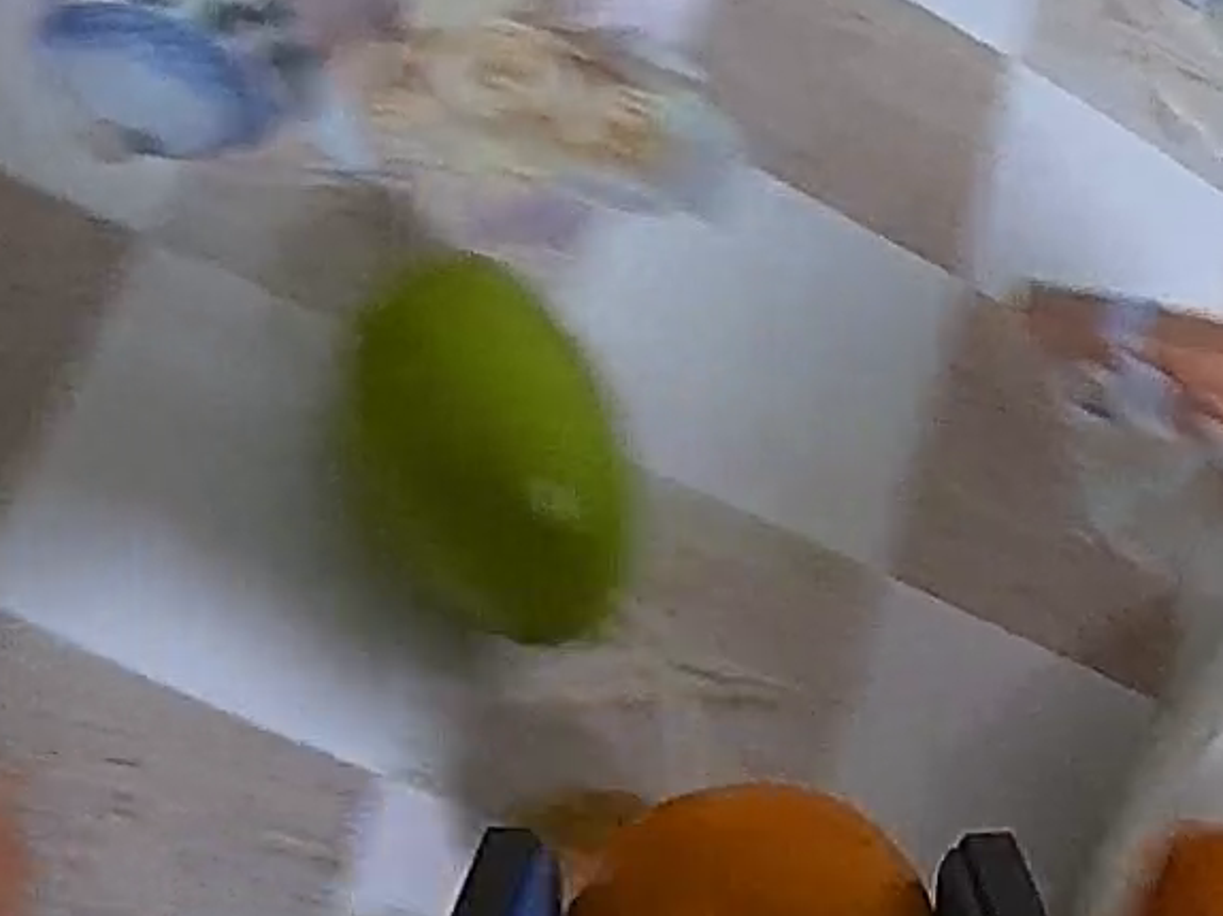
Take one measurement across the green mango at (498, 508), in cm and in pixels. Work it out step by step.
Real size ≈ 5.6 cm
Edge pixels: (412, 261), (546, 647)
Apparent size = √((546 - 412)² + (647 - 261)²) = 409 px
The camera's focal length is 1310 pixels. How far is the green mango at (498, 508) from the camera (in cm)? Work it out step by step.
Depth = focal length · real size / apparent size = 1310 · 5.6 / 409 = 17.9 cm
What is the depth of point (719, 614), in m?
0.21
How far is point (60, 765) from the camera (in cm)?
16.2
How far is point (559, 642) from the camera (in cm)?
18.1
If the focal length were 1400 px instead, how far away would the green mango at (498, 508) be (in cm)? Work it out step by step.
Depth = focal length · real size / apparent size = 1400 · 5.6 / 409 = 19.2 cm
